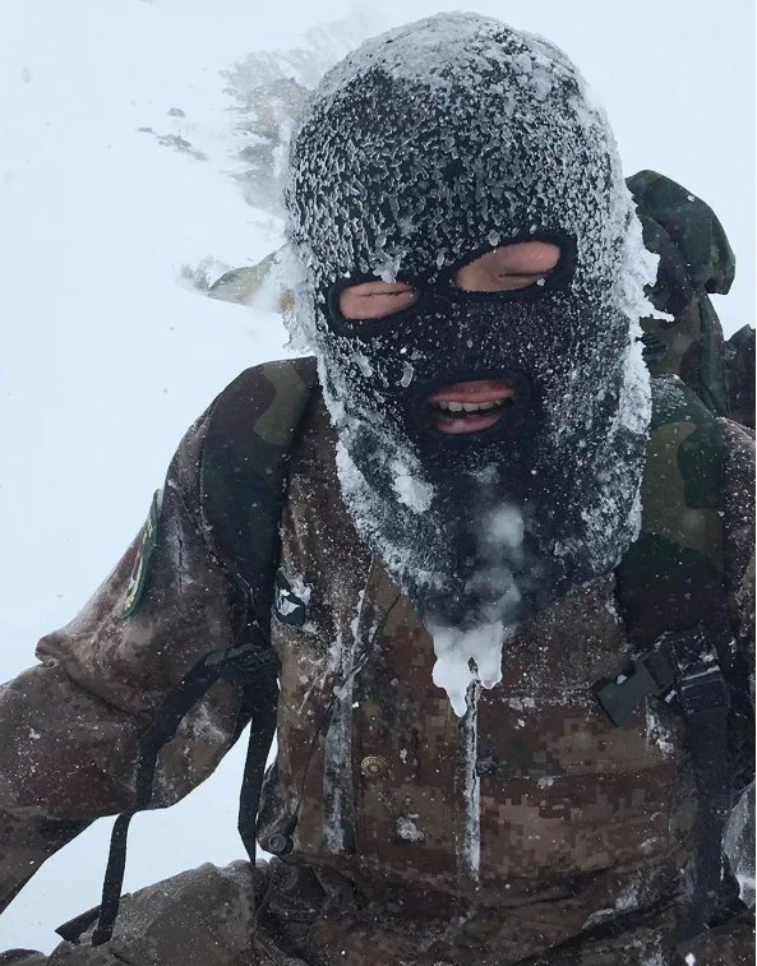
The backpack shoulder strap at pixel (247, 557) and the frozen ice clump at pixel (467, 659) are seventeen centimetres apart.
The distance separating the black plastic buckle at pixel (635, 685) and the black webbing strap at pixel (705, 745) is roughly six centimetres.
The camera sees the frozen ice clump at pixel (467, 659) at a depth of eighty-eight centimetres.
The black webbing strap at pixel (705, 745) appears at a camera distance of eighty-six centimetres.
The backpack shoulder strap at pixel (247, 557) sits ninety-four centimetres from the camera.
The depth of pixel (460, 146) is eighty-one centimetres.
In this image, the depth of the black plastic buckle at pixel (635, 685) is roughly eighty-six centimetres.
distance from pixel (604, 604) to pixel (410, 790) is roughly eighteen centimetres
